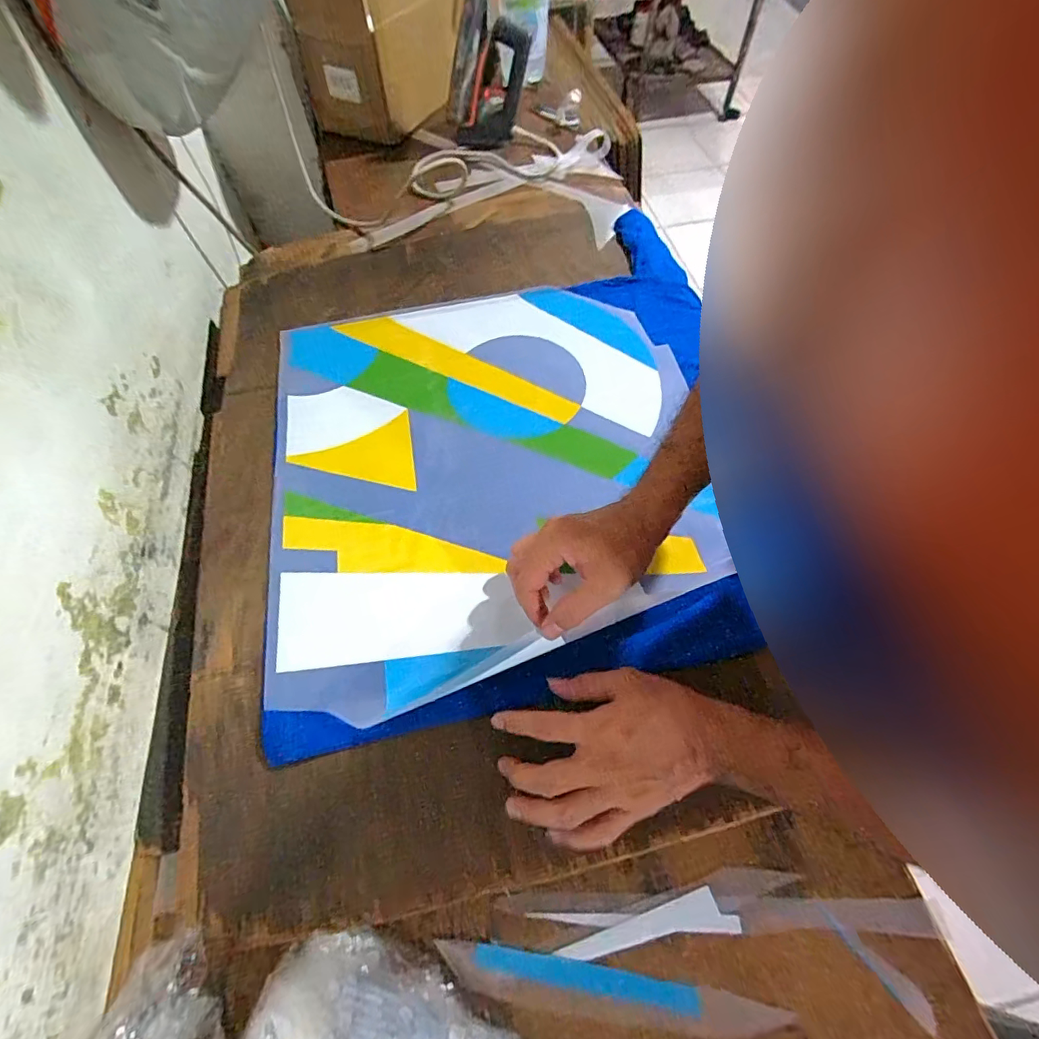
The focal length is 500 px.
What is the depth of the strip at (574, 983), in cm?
35.9
